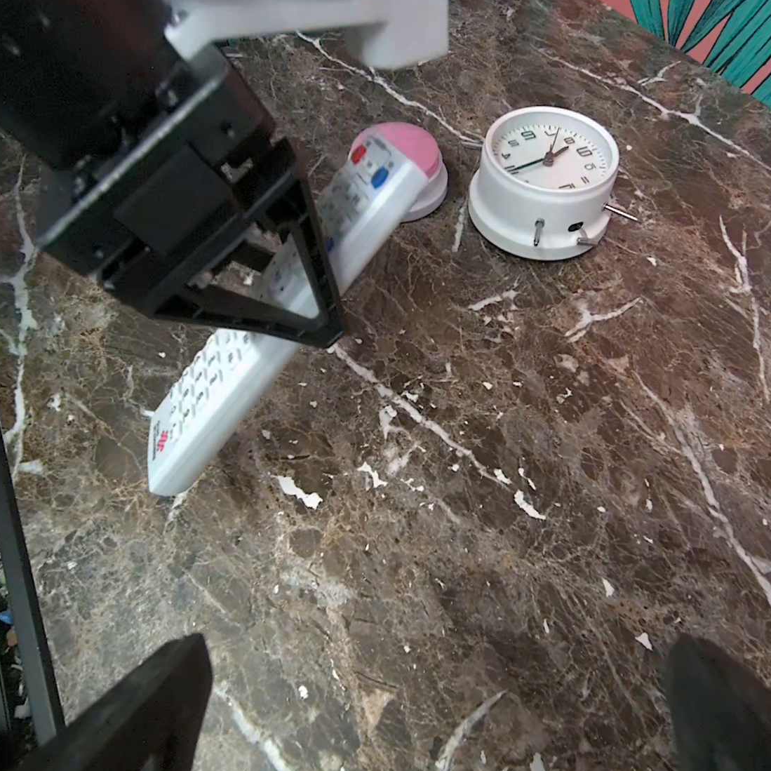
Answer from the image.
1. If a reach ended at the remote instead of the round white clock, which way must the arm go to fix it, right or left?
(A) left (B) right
(B) right
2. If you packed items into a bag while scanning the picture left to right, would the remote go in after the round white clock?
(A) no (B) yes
(A) no
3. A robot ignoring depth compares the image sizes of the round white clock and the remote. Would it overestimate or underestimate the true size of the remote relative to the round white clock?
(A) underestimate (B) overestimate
(B) overestimate
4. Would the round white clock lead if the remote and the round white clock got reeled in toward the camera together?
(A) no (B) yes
(A) no
